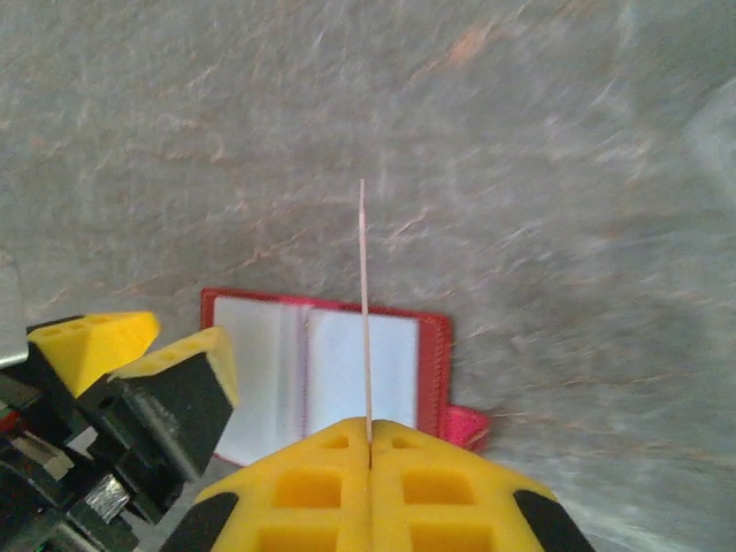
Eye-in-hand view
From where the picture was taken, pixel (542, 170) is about 7.2 in away.
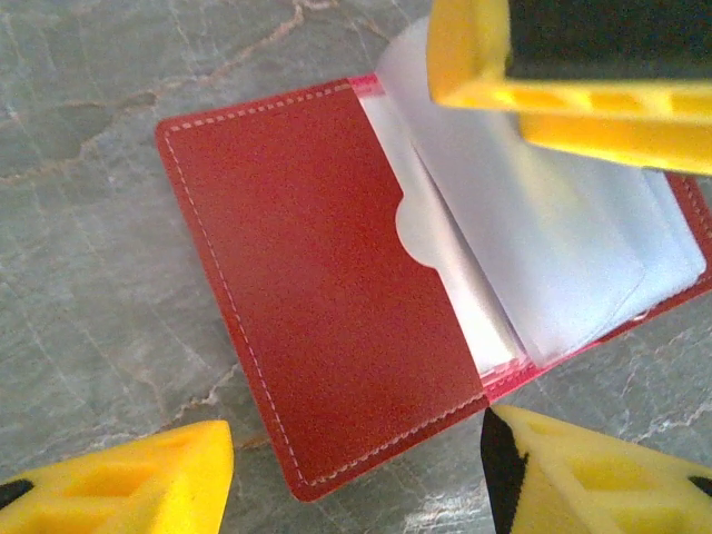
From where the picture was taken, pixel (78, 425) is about 4.4 in away.
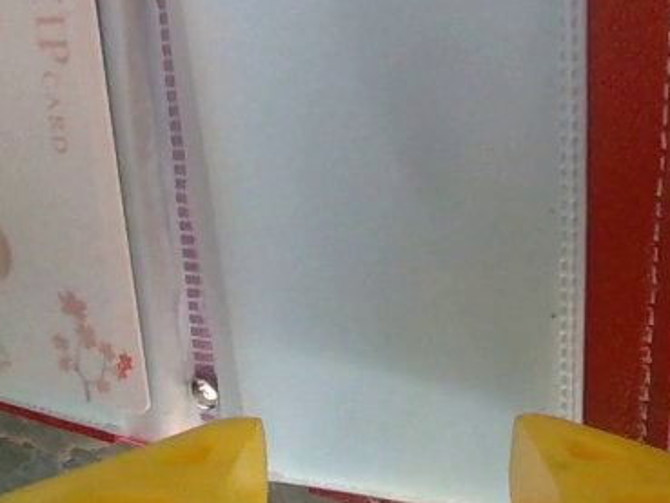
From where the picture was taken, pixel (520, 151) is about 3.6 in away.
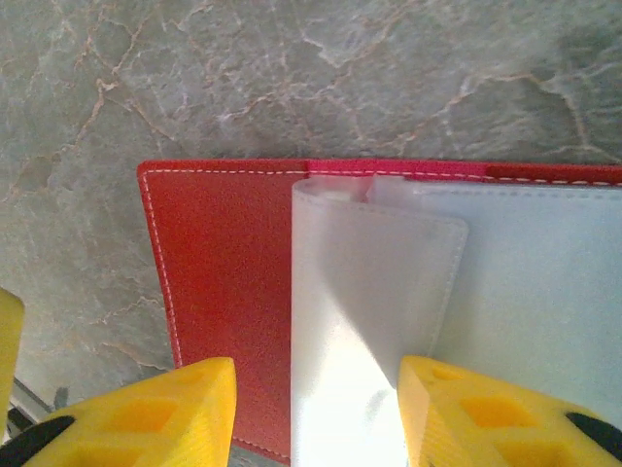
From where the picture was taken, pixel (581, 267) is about 2.9 in away.
